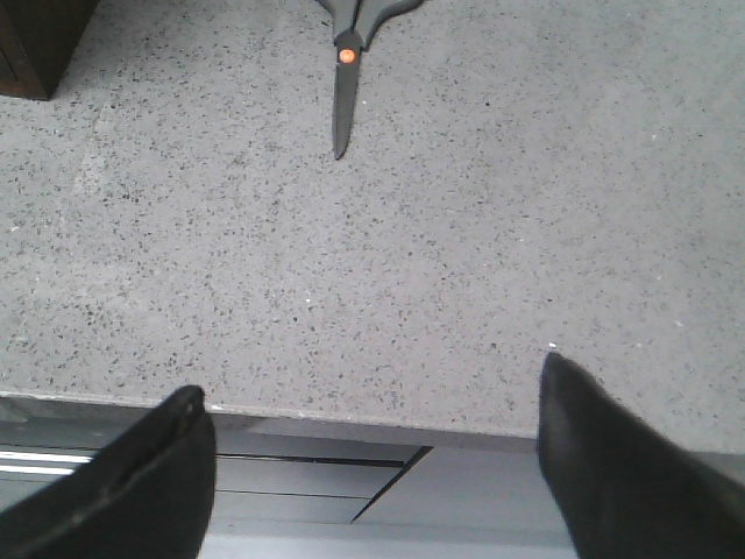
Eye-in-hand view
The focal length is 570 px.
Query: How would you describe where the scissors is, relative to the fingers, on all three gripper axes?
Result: Left by 0.016m, up by 0.088m and forward by 0.330m.
